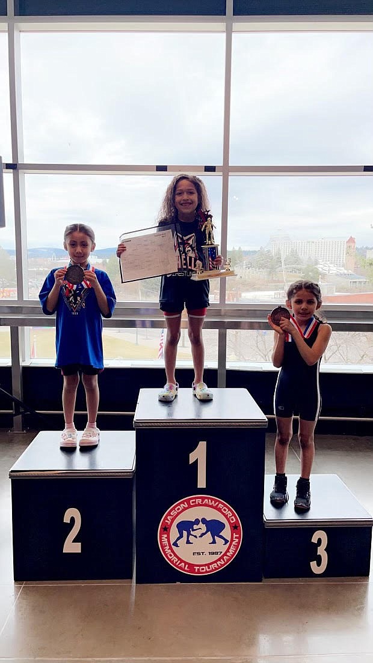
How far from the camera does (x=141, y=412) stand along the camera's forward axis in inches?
86.1

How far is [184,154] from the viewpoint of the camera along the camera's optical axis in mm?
3842

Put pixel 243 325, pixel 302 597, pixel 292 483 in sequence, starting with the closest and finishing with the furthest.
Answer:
1. pixel 302 597
2. pixel 292 483
3. pixel 243 325

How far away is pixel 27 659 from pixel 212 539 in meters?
0.83

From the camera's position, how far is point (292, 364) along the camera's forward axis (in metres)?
2.22

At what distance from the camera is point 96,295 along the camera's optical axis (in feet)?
7.65

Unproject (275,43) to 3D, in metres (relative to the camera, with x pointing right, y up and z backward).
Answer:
(0.71, 2.28, -3.78)

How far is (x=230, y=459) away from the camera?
6.86 feet

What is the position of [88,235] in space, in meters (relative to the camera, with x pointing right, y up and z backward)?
(-0.48, 0.47, -2.33)

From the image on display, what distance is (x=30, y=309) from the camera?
3994mm

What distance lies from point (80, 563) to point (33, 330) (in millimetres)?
2436

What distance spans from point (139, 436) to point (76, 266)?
34.1 inches

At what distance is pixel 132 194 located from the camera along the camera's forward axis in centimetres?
398

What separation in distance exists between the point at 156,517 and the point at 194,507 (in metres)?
0.18

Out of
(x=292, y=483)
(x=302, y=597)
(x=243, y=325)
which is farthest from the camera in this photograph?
(x=243, y=325)

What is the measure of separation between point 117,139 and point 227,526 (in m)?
3.07

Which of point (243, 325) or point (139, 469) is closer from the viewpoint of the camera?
point (139, 469)

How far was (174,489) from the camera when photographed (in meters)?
2.10

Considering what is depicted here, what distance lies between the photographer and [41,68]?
382 centimetres

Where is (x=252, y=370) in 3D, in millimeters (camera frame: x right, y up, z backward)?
(558, -334, -4043)

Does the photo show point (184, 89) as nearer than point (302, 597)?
No

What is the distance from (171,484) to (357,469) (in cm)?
176

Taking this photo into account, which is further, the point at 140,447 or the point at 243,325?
the point at 243,325
